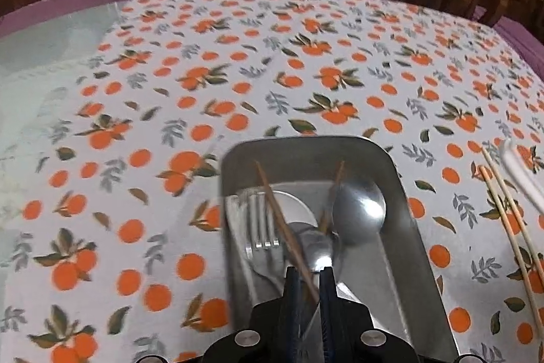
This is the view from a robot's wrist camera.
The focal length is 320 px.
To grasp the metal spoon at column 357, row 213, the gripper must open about 0.040 meters.
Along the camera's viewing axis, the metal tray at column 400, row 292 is 0.222 meters out.
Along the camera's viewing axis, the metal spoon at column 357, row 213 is 0.232 meters out.
